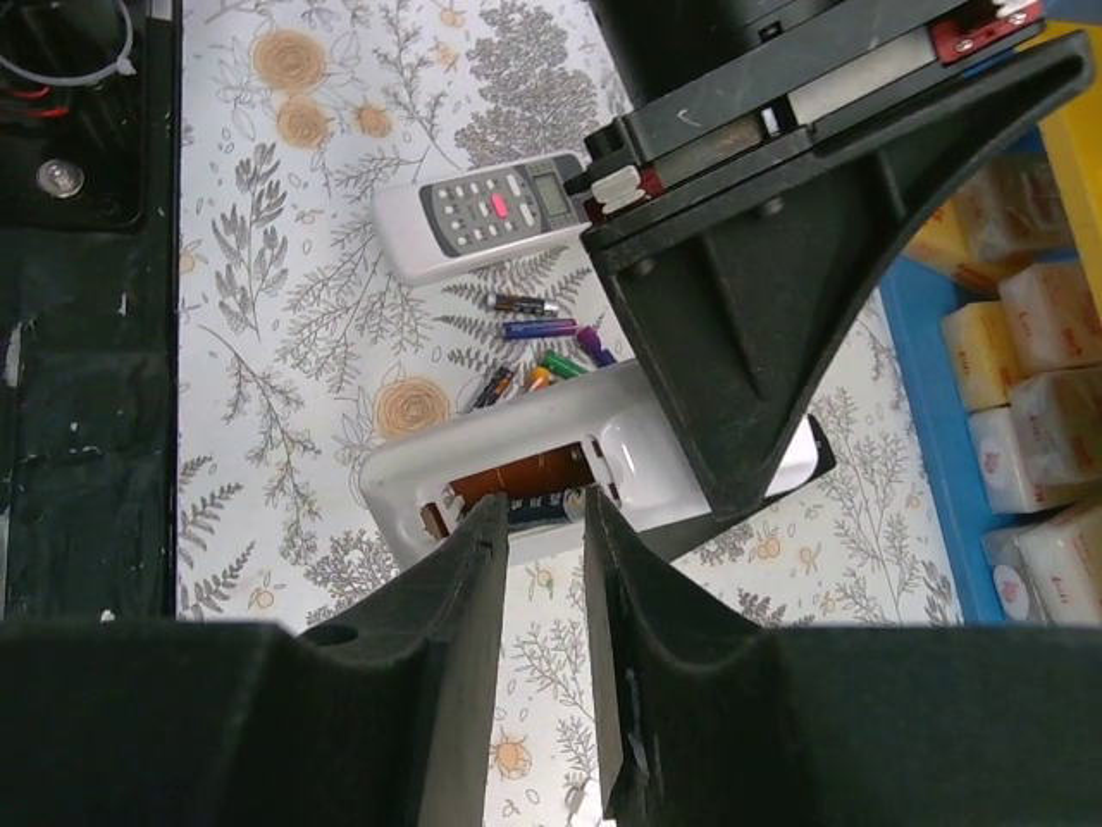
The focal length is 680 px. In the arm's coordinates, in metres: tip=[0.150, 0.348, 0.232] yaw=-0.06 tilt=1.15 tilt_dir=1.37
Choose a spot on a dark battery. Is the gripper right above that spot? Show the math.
Dark battery: pixel (551, 507)
Spot straight below the gripper: (423, 560)
Gap right in the picture ≈ 0.016 m
Gap up in the picture ≈ 0.007 m
Picture right, in the arm's axes = (cos(yaw), sin(yaw)) = (cos(-0.06), sin(-0.06)) = (0.998, -0.060)
Picture up, in the arm's axes = (-sin(yaw), cos(yaw)) = (0.060, 0.998)
Move = gap right * picture right + gap up * picture up = 0.016 * (0.998, -0.060) + 0.007 * (0.060, 0.998) = (0.016, 0.006) m
Goal = tip + move = (0.150, 0.348) + (0.016, 0.006) = (0.166, 0.354) m
Distance to move = sqrt(0.016^2 + 0.006^2) = 0.017 m
Lined up (within 0.02 m)? 0.017 < 0.02, so yes
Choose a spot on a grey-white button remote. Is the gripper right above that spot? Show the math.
Grey-white button remote: pixel (484, 214)
Spot straight below the gripper: (423, 560)
Gap right in the picture ≈ 0.021 m
Gap up in the picture ≈ 0.189 m
Picture right, in the arm's axes = (cos(yaw), sin(yaw)) = (cos(-0.06), sin(-0.06)) = (0.998, -0.060)
Picture up, in the arm's axes = (-sin(yaw), cos(yaw)) = (0.060, 0.998)
Move = gap right * picture right + gap up * picture up = 0.021 * (0.998, -0.060) + 0.189 * (0.060, 0.998) = (0.032, 0.187) m
Goal = tip + move = (0.150, 0.348) + (0.032, 0.187) = (0.182, 0.535) m
Distance to move = sqrt(0.032^2 + 0.187^2) = 0.190 m
Lined up (within 0.02 m)? 0.190 >= 0.02, so no
